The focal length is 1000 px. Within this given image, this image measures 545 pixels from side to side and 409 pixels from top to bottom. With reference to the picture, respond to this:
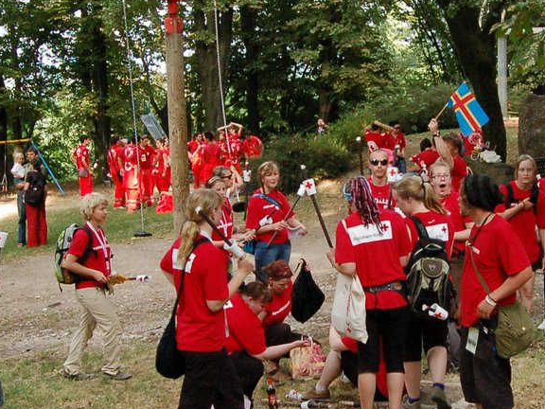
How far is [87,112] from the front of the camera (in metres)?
34.5

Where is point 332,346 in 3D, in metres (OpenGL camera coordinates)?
(0.45, -1.06, -7.42)

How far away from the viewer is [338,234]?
6753 mm

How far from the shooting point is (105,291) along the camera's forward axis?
9138mm

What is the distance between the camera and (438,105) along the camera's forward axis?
83.7 feet

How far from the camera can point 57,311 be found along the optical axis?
13547 mm

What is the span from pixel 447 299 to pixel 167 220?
1597cm

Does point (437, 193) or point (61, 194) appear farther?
point (61, 194)

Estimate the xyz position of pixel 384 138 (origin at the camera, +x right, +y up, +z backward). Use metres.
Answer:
(2.26, 1.32, -19.93)

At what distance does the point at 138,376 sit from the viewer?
9476mm

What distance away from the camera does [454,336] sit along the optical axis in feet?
25.1

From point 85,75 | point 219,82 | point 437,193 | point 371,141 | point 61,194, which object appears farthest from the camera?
point 85,75

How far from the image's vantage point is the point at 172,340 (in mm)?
6145

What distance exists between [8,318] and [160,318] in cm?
219

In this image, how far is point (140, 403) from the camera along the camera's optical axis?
851 cm

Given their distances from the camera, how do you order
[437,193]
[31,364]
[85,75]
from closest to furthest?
[437,193]
[31,364]
[85,75]

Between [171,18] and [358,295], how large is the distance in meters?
8.00

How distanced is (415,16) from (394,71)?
580 centimetres

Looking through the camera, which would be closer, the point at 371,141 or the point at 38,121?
the point at 371,141

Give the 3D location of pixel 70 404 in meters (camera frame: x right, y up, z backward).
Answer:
(-1.68, -1.69, -8.72)

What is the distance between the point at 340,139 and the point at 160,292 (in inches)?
384

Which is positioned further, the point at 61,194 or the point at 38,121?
the point at 38,121

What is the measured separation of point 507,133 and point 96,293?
17190mm
